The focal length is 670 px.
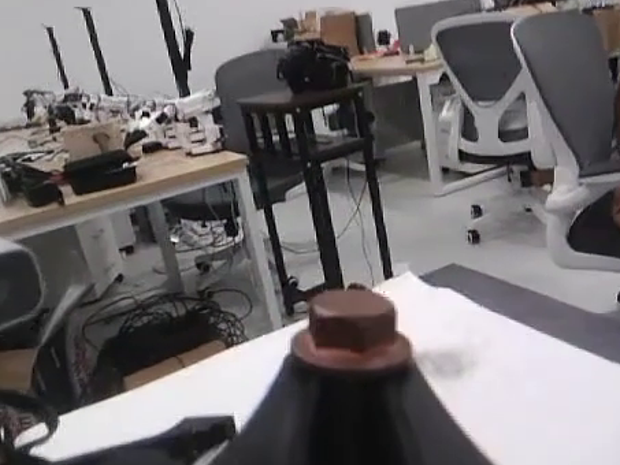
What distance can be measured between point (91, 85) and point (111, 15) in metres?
0.49

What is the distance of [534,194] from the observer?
332.1 centimetres

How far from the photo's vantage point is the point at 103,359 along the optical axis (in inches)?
82.62

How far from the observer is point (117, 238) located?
11.818 ft

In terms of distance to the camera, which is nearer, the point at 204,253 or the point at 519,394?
the point at 519,394

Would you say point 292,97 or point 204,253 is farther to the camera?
point 204,253

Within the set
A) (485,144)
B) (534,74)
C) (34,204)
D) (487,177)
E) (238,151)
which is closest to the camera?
(534,74)

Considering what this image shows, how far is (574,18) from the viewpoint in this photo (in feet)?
6.60

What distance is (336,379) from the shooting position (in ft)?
0.36

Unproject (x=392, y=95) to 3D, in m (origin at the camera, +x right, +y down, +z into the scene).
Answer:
(0.597, -1.002, 4.850)

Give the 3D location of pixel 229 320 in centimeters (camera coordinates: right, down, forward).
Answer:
(-26.2, 28.8, 222.7)

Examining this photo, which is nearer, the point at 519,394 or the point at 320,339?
the point at 320,339

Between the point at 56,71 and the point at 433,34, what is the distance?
8.908ft

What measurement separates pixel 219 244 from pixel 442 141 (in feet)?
4.48

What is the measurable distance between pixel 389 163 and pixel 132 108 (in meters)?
2.63

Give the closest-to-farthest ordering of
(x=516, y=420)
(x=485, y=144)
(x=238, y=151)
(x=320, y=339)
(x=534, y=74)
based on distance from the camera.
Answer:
(x=320, y=339) < (x=516, y=420) < (x=534, y=74) < (x=238, y=151) < (x=485, y=144)

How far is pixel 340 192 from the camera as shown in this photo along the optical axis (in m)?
3.90

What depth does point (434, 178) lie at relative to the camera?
3.91 meters

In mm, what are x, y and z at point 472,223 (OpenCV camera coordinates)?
(800, -44, 3264)

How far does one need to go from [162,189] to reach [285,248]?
152.7 centimetres

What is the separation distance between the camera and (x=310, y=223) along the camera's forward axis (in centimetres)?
356.0

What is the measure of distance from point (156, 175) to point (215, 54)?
3403mm

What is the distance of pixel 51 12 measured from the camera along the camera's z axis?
177.16 inches
